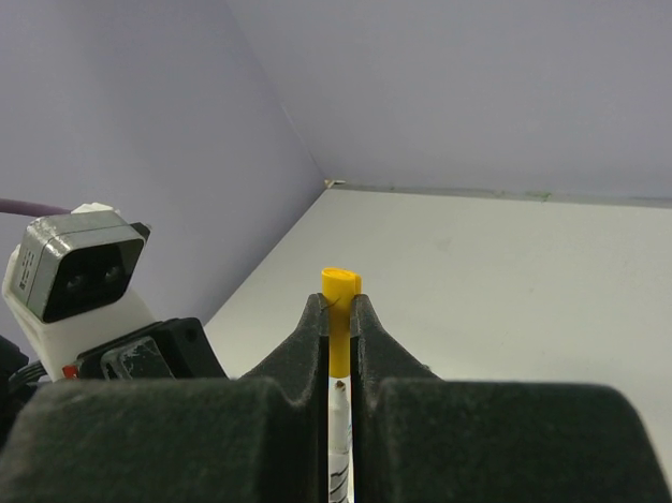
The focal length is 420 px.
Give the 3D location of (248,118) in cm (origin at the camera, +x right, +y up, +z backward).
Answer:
(-17.7, 26.9, -85.8)

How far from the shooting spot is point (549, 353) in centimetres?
46.9

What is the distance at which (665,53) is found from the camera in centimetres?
44.6

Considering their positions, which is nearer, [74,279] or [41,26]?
[74,279]

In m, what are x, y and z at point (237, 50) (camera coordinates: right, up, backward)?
(-0.189, 0.387, -0.818)

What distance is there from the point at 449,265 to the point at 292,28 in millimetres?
487

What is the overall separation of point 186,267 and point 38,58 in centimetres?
39.5

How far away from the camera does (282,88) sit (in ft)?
2.852

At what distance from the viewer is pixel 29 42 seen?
59.9cm

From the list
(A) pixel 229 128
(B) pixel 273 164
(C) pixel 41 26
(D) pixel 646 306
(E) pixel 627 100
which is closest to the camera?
(D) pixel 646 306

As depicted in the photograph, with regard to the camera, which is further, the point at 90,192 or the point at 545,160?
the point at 90,192

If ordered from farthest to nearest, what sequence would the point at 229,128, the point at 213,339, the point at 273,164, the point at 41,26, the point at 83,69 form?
1. the point at 273,164
2. the point at 229,128
3. the point at 213,339
4. the point at 83,69
5. the point at 41,26

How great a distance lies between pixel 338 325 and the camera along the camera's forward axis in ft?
0.408

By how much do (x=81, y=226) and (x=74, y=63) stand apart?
60.5 cm

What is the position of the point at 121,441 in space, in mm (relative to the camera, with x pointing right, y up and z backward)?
(-16, -15, -32)

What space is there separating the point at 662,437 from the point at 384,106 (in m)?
0.602

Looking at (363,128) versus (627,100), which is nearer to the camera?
(627,100)

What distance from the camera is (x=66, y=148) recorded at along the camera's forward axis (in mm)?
647

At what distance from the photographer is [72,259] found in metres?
0.170

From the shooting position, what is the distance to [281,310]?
0.745m

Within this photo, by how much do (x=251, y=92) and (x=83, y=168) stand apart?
1.149 feet

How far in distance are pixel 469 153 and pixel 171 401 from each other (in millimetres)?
734

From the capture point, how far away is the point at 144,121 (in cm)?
72.1
